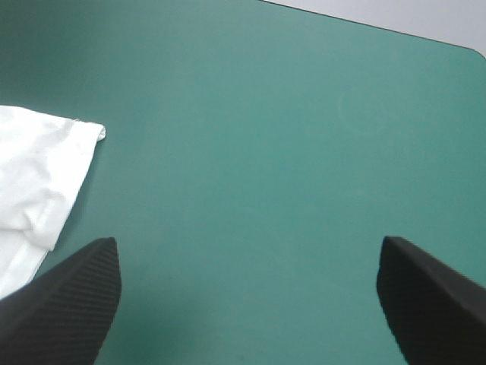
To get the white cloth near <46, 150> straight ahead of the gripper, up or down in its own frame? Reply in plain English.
For pointing at the white cloth near <46, 150>, the required vertical shift in the gripper's frame is down.

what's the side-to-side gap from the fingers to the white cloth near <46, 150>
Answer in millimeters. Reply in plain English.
Centering the tool tip on the white cloth near <46, 150> calls for a sideways translation of 169 mm left.

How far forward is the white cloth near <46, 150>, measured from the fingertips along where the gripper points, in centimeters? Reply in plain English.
In the pointing direction, the distance still to close between the jaws and the white cloth near <46, 150> is 20.2 cm.

